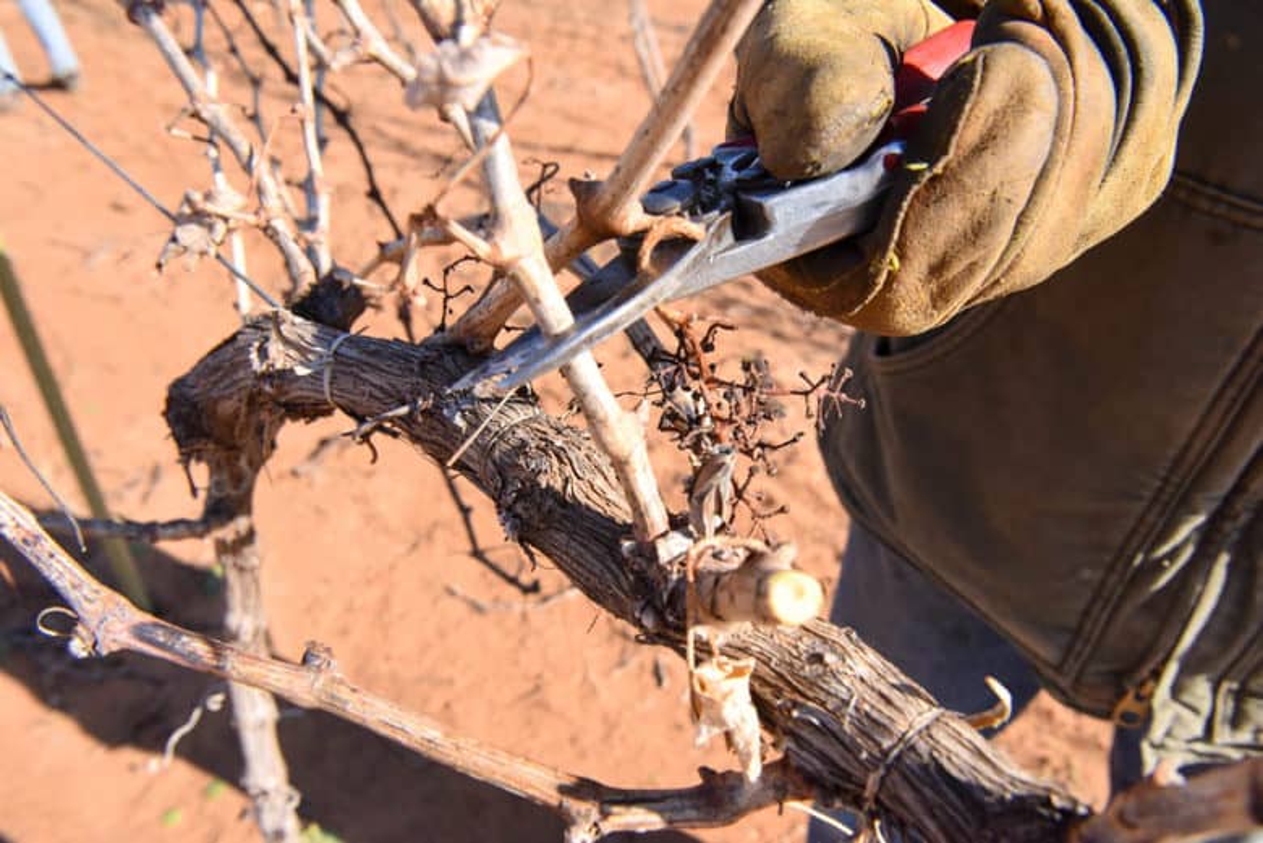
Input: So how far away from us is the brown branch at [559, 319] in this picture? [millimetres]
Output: Maybe 333 mm.
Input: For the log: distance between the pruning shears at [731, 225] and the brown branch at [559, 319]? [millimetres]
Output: About 68 mm.
